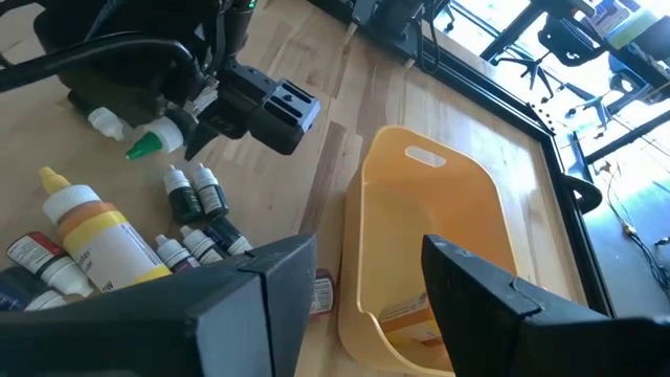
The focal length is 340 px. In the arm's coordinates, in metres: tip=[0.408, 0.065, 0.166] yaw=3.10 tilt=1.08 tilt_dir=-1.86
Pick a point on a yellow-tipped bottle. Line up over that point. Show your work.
Yellow-tipped bottle: pixel (117, 260)
Where the gripper would land: (250, 355)
Offset right in the picture ≈ -0.093 m
Offset up in the picture ≈ 0.035 m
Picture right, in the arm's axes = (cos(yaw), sin(yaw)) = (cos(3.10), sin(3.10)) = (-0.999, 0.042)
Picture up, in the arm's axes = (-sin(yaw), cos(yaw)) = (-0.042, -0.999)
Move = offset right × picture right + offset up × picture up = -0.093 × (-0.999, 0.042) + 0.035 × (-0.042, -0.999) = (0.091, -0.039) m
Target = tip + move = (0.408, 0.065) + (0.091, -0.039) = (0.499, 0.026) m
Length of the move = √(0.091² + (-0.039)²) = 0.099 m
Already lined up (within 0.02 m)? 0.099 ≥ 0.02, so no
